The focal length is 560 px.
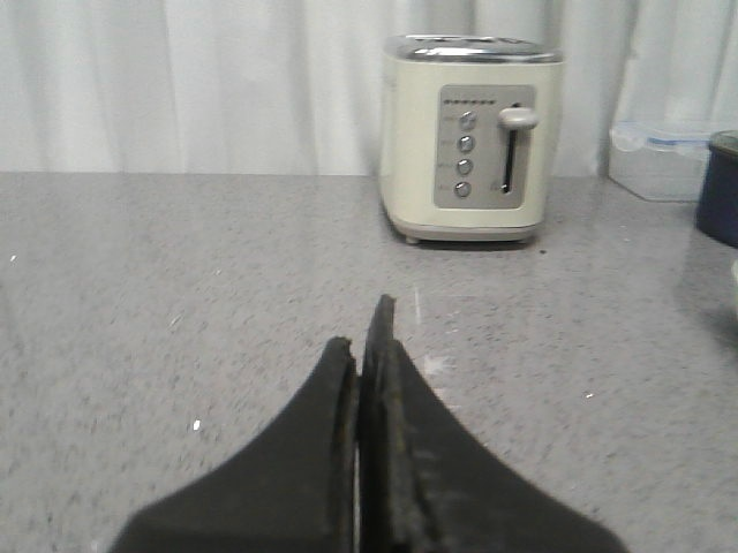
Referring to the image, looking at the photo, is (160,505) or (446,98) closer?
(160,505)

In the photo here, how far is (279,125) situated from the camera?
73.0 centimetres

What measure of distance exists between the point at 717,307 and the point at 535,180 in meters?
0.172

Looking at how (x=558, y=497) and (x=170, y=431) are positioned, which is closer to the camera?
(x=558, y=497)

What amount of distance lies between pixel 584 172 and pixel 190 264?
1.760ft

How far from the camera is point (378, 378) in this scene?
10.7cm

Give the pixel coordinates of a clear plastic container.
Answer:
(657,156)

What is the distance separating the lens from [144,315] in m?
0.410

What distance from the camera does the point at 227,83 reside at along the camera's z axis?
704 mm

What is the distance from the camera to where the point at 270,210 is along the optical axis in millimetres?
625

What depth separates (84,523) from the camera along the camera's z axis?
9.64 inches

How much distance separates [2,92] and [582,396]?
0.738 m

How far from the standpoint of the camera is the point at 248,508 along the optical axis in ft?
0.197

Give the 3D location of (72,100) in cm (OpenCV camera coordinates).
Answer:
(-36.9, -18.6, 70.7)

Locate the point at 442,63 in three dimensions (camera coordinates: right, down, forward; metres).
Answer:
(0.058, -0.150, 0.456)

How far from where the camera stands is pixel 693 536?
0.794 feet

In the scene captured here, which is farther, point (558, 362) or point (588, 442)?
point (558, 362)

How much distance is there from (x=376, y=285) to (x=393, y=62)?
0.637 feet
